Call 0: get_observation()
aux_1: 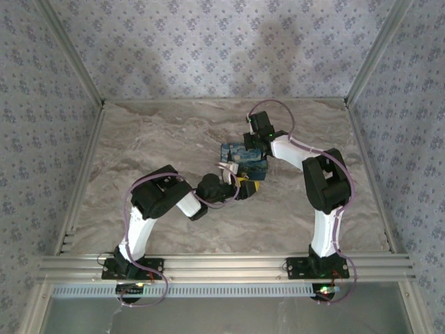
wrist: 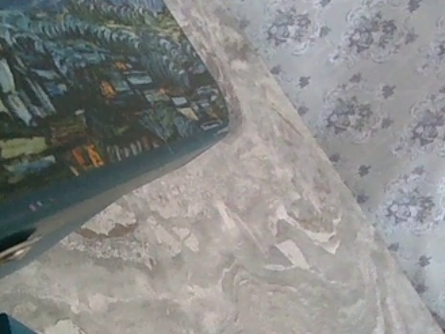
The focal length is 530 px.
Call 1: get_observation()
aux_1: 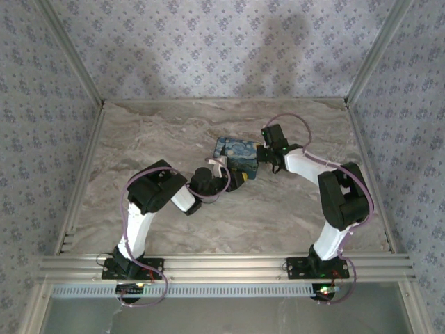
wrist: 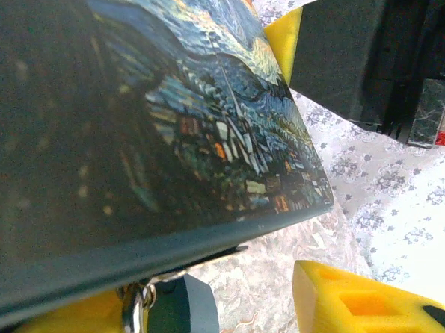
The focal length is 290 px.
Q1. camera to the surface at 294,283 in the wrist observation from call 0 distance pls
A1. About 30cm.

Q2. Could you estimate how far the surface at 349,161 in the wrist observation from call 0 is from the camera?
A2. About 59cm.

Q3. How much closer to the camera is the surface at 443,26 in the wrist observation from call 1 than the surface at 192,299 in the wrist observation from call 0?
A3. 10cm.

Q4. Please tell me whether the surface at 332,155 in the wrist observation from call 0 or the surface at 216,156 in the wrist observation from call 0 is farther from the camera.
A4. The surface at 332,155 in the wrist observation from call 0.

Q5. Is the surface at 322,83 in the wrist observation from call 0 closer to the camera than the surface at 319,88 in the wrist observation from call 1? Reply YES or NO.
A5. NO.

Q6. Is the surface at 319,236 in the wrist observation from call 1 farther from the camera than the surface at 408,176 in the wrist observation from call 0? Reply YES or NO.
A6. NO.

